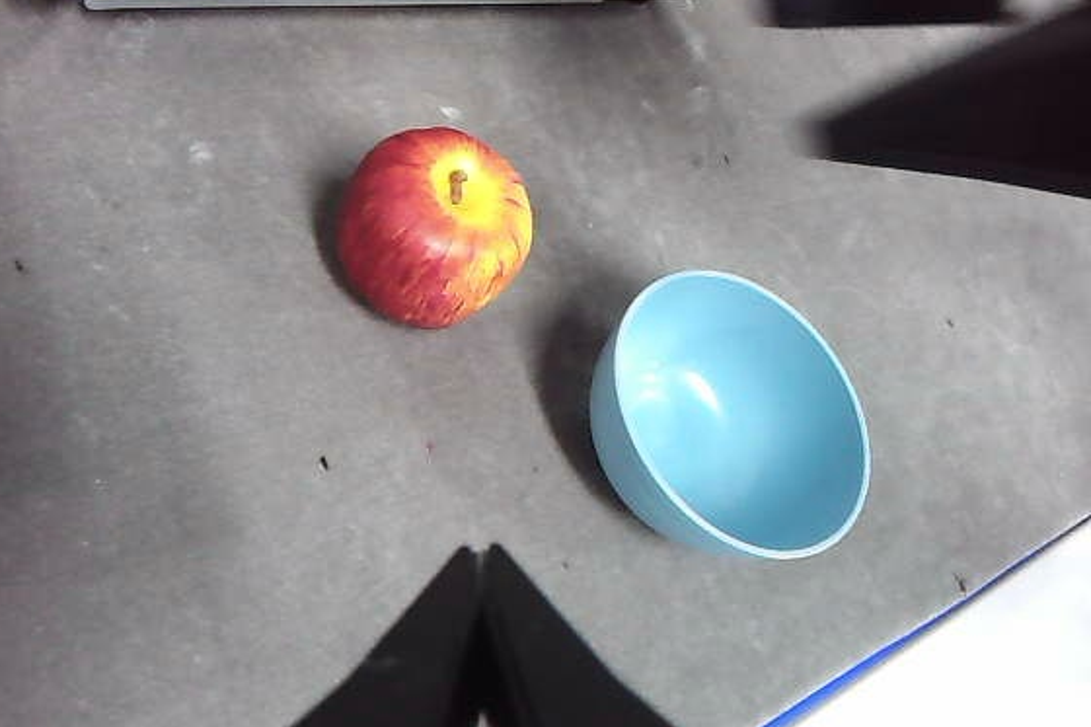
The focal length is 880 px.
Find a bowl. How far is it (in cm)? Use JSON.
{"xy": [725, 412], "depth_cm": 40.9}
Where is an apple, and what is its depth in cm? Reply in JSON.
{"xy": [435, 223], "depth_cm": 32.0}
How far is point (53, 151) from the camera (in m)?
0.334
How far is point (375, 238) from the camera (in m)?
0.325
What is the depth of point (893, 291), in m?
0.519
